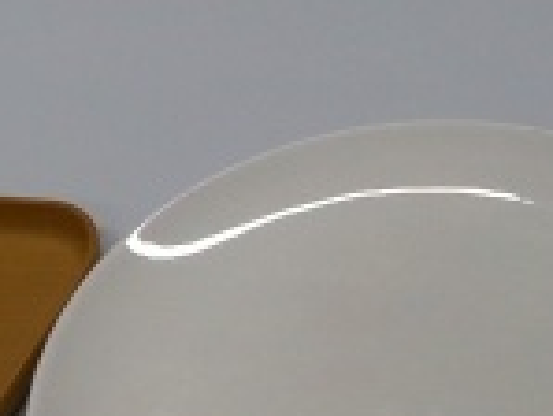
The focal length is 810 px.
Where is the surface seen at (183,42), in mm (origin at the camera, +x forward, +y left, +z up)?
(414, 48, 83)

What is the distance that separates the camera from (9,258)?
0.958 ft

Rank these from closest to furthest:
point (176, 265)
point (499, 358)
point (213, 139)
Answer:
point (499, 358)
point (176, 265)
point (213, 139)

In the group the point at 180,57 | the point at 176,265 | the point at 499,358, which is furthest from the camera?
the point at 180,57

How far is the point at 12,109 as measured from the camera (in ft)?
1.293

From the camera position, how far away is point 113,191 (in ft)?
1.063

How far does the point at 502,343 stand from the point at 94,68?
0.265 m

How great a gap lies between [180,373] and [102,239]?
63 millimetres

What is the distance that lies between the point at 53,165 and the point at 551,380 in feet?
0.737

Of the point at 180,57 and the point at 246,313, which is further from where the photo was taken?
the point at 180,57

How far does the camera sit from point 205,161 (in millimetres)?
328

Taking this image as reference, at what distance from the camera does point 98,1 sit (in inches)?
18.73

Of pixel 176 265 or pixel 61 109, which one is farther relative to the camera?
pixel 61 109

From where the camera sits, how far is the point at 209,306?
25.3 centimetres

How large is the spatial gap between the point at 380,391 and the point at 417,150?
9.6 centimetres

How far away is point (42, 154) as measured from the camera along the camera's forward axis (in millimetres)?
356

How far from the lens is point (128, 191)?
322 millimetres

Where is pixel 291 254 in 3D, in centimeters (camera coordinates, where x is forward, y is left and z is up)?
(26.5, -0.4, -1.6)

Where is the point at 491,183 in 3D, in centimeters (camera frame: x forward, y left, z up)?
(27.3, -7.0, 0.7)

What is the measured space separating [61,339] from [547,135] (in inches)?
6.61

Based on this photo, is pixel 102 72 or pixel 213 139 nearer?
pixel 213 139

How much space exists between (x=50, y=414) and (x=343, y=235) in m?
0.110

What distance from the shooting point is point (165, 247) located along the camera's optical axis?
0.263 m
